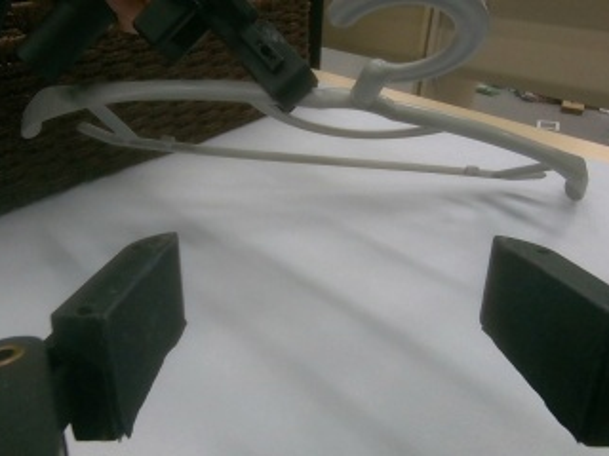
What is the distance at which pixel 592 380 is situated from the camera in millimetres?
69

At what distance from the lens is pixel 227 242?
0.292 m

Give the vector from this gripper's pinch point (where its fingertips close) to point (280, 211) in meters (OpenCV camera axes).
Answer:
(-0.025, -0.019, 0.210)

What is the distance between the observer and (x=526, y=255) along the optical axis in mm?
86

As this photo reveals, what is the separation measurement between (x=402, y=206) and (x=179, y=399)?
0.214 metres

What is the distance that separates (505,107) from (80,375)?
2.474m

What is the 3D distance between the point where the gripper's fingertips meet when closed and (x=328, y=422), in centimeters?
11.1

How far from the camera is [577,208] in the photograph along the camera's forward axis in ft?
1.066

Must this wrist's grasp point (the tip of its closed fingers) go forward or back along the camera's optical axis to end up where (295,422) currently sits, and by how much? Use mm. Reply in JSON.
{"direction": "forward", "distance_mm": 75}

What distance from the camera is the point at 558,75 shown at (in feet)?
4.589

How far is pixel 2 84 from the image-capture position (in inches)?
11.26

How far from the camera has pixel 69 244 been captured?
0.958 ft

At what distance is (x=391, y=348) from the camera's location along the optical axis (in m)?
0.220

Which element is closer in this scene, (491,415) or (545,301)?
(545,301)

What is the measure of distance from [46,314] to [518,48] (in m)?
1.631

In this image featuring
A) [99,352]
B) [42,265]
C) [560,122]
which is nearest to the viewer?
[99,352]

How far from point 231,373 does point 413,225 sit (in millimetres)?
172

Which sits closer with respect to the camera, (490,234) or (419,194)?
(490,234)

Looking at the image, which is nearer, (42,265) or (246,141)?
(42,265)

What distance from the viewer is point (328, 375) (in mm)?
207

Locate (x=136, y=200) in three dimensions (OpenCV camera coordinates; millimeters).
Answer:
(-139, -23, 337)

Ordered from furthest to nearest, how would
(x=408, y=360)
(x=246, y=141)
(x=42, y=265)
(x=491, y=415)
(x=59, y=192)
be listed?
(x=246, y=141) → (x=59, y=192) → (x=42, y=265) → (x=408, y=360) → (x=491, y=415)

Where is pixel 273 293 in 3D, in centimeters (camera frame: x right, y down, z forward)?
(-1.9, 4.0, 25.2)

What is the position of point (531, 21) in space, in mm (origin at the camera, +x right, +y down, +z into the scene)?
(747, -679, 1368)

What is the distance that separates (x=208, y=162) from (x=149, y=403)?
0.807ft

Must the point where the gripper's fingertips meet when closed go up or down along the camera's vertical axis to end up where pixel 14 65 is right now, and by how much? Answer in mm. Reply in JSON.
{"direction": "up", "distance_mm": 122}

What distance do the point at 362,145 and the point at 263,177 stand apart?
113 mm
